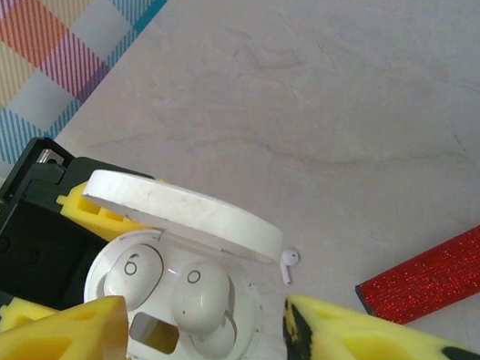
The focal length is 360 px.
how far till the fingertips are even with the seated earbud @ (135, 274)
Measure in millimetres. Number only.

17

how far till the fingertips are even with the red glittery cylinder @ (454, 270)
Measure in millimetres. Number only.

130

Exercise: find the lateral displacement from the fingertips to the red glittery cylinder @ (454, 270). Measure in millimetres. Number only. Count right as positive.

179

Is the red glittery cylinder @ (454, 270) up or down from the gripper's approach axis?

down

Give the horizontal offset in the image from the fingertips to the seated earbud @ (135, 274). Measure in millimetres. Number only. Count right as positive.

-21

